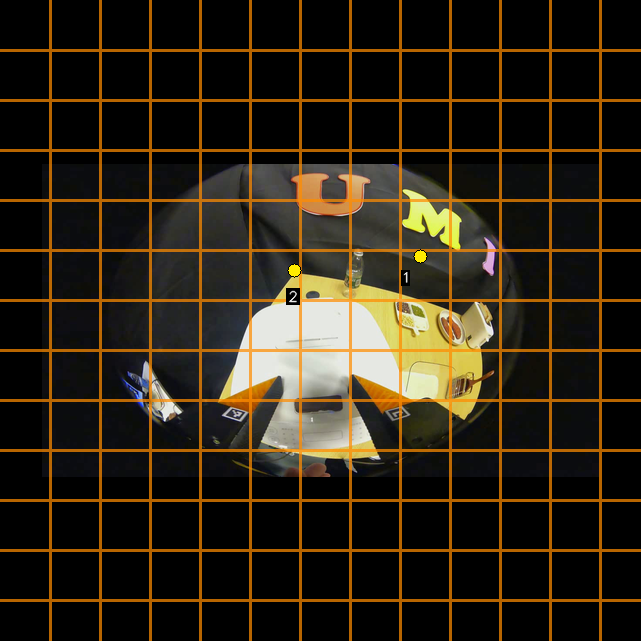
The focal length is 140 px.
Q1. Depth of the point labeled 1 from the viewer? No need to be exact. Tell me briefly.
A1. The point labeled 1 sits about 430 millimetres away.

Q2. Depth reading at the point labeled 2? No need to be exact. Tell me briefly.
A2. Looks like 648 millimetres.

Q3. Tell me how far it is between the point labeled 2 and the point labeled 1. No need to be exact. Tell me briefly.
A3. About 620 millimetres, straight-line.

